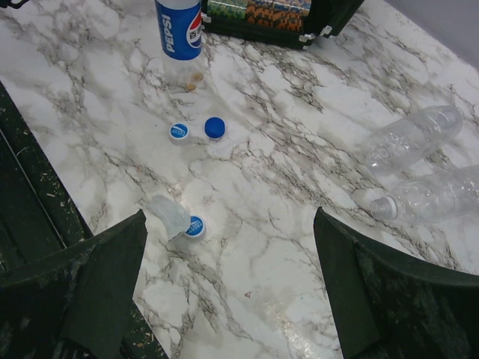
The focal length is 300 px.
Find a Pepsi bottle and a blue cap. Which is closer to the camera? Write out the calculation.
Pepsi bottle: at (178, 15), depth ≈ 34.6 cm
Blue cap: at (215, 129), depth ≈ 42.7 cm
Comparison: 34.6 < 42.7
Answer: Pepsi bottle
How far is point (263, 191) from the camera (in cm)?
40.6
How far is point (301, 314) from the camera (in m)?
0.343
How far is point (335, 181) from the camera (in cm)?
42.1
